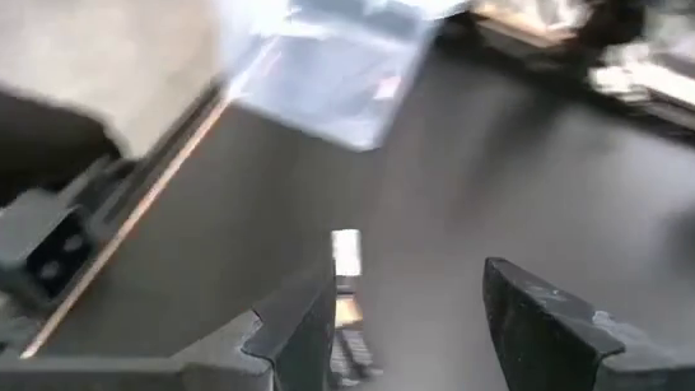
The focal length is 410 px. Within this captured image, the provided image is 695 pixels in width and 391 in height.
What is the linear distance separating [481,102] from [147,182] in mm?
364

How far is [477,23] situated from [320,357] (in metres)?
0.584

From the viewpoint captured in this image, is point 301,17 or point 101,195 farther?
point 301,17

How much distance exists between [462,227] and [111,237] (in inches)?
10.23

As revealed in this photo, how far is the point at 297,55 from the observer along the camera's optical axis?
43.1 cm

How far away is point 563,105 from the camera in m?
0.520

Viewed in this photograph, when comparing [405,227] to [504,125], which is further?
[504,125]

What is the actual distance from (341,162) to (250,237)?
0.111 metres

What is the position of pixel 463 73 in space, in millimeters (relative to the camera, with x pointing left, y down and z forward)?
(-146, -152, 511)

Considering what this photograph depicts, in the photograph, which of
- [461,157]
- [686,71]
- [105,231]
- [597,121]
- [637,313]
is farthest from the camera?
[686,71]

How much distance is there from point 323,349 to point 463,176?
32.4 centimetres

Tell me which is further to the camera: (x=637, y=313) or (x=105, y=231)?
(x=637, y=313)

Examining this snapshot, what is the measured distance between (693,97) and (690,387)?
29.39 inches

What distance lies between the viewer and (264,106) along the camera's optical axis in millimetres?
376

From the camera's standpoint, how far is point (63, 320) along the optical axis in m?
0.231

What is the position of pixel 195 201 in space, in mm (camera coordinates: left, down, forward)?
(109, 5, 301)

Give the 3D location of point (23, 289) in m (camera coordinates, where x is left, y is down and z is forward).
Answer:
(0.166, 0.048, 0.216)

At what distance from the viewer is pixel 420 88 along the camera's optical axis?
18.33 inches

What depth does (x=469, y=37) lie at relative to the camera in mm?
561

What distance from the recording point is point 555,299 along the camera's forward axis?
76 mm

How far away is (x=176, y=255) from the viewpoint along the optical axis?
0.888ft

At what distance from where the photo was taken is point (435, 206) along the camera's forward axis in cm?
35.3

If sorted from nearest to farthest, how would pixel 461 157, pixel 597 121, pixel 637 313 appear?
pixel 637 313
pixel 461 157
pixel 597 121
